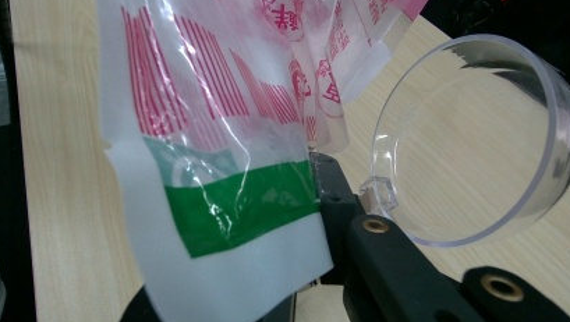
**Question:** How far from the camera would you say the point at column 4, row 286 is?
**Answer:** around 0.278 m

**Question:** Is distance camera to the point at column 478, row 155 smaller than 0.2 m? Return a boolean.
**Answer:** false

